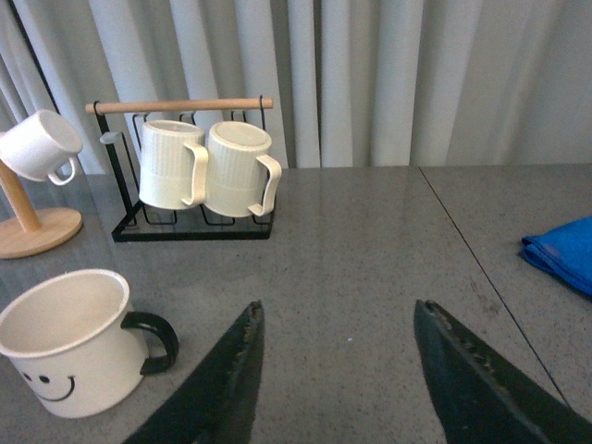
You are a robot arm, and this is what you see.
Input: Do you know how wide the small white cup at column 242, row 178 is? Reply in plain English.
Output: About 9.1 cm, judging by the image.
